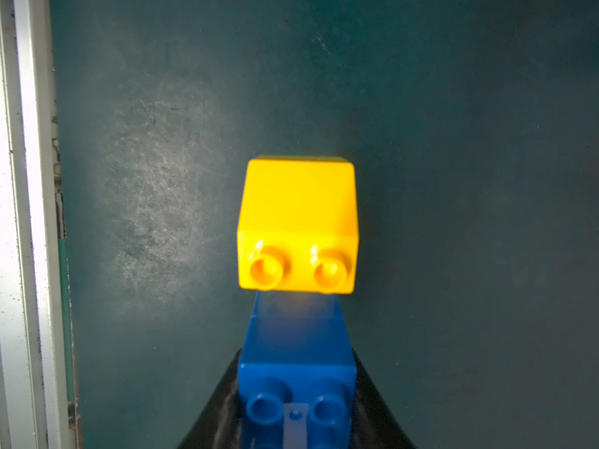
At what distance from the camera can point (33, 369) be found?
0.196 metres

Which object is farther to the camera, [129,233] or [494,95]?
[494,95]

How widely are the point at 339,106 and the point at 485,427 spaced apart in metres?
0.336

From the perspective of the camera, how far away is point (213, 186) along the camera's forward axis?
7.45 inches

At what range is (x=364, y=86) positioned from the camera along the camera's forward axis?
19.2 cm

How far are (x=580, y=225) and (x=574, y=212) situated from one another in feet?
0.045

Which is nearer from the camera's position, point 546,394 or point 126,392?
point 126,392

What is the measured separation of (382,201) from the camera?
21.2 centimetres

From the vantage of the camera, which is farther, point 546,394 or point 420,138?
point 546,394

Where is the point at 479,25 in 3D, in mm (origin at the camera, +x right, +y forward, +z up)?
(135, 196, 140)

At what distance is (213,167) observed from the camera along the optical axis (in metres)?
0.187

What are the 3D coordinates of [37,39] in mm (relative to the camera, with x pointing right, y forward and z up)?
(-174, 156, 115)

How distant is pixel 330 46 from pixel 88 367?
30.8cm

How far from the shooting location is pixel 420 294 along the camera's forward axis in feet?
0.769

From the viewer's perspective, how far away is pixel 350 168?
9.0cm

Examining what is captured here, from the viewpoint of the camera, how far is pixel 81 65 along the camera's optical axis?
6.37 inches

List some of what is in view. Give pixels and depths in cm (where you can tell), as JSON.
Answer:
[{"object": "yellow brick", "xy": [297, 222], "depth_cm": 8.0}, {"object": "dark green mat", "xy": [486, 194], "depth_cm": 22.5}, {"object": "blue brick", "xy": [297, 350]}]

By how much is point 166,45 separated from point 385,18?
0.157 m
